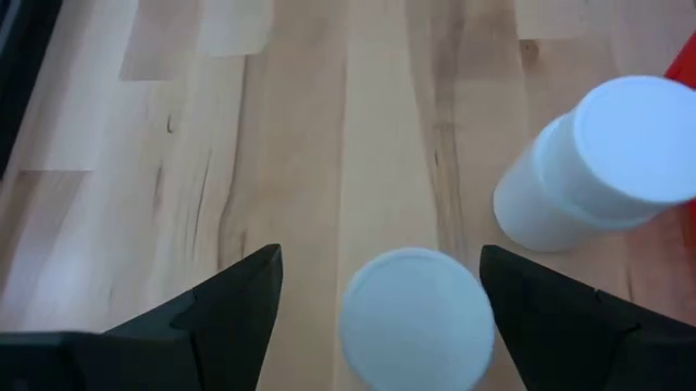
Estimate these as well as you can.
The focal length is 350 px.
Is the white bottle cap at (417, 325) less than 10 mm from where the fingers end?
no
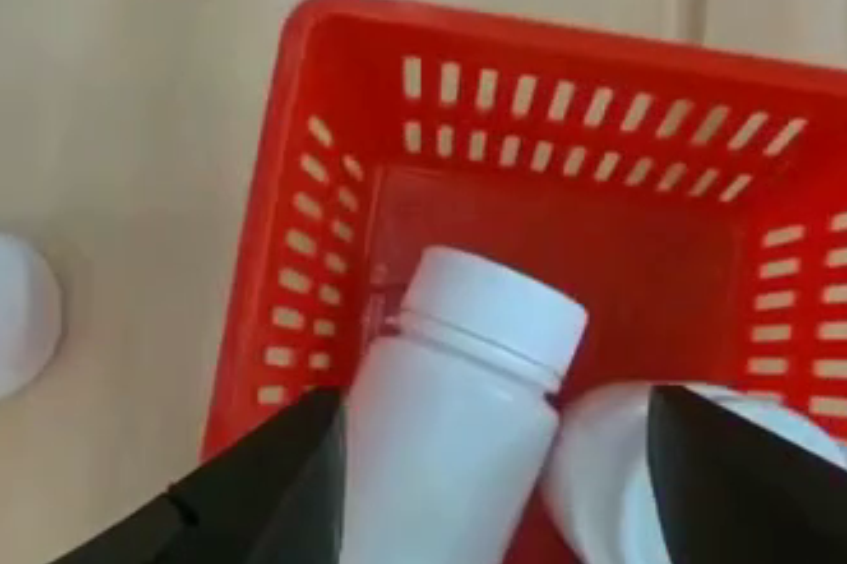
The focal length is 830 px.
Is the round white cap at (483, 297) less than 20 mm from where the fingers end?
no
